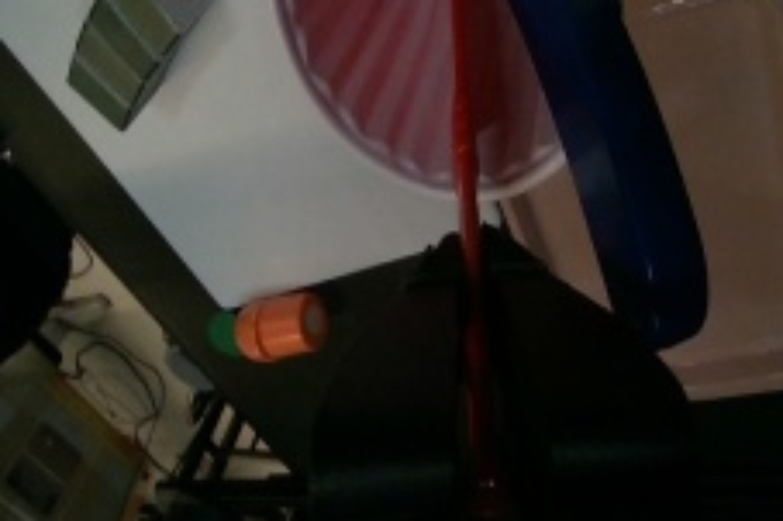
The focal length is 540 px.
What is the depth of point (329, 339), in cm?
44.4
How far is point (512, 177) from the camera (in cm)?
16.6
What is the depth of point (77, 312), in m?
1.969
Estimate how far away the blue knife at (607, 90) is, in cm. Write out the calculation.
Physical span: about 2.1 cm
Edge pixels: (554, 111), (641, 78)
Span in the image = sqrt((641 - 554)^2 + (111 - 78)^2) = 93 px
Depth = focal length * physical span / span in the image = 540 * 2.1 / 93 = 12.2 cm
